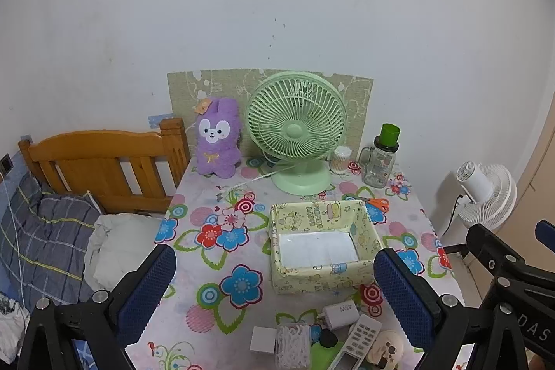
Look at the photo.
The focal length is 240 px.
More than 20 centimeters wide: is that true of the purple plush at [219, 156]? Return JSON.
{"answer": false}

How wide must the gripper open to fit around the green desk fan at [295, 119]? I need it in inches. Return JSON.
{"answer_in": 8.2}

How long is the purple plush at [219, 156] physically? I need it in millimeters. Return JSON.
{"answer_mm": 220}

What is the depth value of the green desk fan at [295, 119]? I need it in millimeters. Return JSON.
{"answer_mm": 454}

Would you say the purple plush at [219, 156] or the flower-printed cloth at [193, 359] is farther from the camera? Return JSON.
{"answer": "purple plush"}

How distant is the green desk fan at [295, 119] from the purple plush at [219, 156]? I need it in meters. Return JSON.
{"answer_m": 0.272}

